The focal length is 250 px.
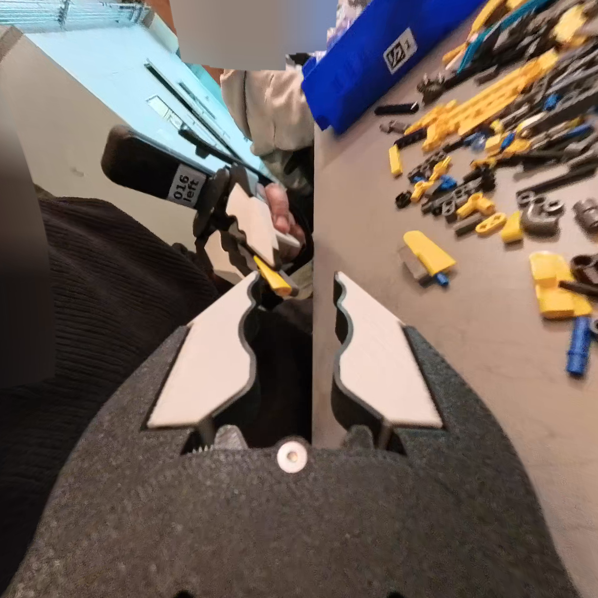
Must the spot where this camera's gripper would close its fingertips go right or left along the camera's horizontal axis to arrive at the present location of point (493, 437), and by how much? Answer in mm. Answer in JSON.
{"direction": "right", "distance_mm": 46}

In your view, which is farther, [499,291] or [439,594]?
[499,291]

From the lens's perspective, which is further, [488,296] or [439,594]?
[488,296]

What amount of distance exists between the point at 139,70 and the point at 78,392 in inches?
223.47

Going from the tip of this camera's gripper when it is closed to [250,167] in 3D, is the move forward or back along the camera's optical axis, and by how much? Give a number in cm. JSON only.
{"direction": "forward", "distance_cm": 116.6}

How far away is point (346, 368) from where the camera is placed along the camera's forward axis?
0.077 meters

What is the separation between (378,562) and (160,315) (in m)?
0.260

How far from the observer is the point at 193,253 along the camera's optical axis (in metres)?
0.358

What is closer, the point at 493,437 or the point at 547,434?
the point at 493,437

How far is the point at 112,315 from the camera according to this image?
0.718 feet

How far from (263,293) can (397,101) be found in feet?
1.174

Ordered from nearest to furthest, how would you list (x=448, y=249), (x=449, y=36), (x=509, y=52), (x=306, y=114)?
1. (x=448, y=249)
2. (x=509, y=52)
3. (x=449, y=36)
4. (x=306, y=114)

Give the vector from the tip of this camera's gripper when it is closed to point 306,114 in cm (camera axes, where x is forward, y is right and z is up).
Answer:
(63.7, 2.4, 56.7)

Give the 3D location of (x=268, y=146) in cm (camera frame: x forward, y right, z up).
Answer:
(90.3, -11.0, 54.9)

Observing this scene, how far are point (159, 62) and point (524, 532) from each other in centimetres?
645.1

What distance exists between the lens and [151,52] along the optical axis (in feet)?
14.091

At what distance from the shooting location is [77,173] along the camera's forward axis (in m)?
3.414

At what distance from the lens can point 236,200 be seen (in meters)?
0.210

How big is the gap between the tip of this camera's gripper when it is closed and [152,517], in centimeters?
12.4

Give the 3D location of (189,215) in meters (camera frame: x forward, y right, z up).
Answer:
(3.860, -1.689, 1.282)

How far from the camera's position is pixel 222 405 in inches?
2.60

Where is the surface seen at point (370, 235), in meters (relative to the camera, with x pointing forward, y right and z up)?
(0.237, 0.068, 0.060)

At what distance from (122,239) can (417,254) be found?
29.9cm

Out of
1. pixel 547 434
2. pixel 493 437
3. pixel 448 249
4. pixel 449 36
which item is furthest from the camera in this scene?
pixel 449 36

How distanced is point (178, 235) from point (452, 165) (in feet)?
13.644

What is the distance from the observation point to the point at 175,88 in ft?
14.405

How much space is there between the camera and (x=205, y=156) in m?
1.056
